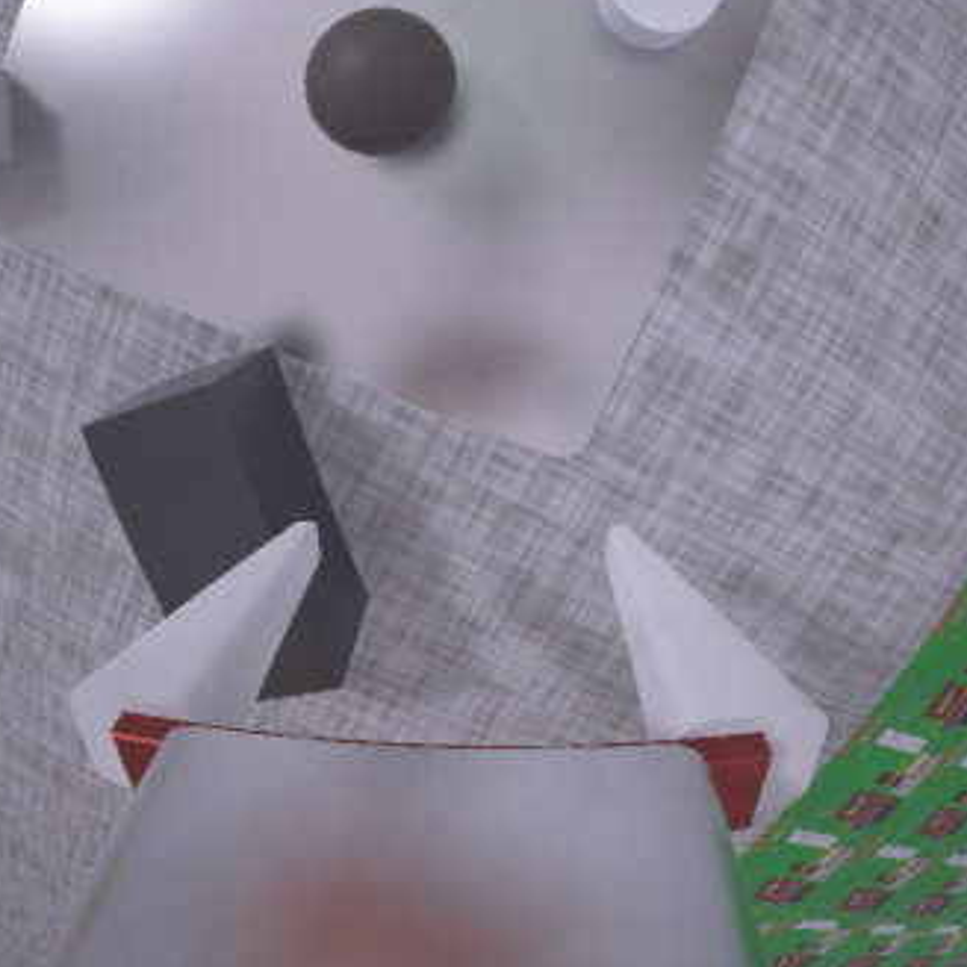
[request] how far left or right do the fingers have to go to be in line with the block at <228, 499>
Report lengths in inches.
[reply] About 2.3 inches to the left, I think.
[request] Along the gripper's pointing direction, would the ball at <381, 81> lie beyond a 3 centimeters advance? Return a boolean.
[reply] False
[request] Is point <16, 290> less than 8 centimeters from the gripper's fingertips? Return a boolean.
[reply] False
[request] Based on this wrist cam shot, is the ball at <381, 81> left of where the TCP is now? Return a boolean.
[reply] True
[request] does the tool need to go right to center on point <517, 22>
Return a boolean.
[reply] True
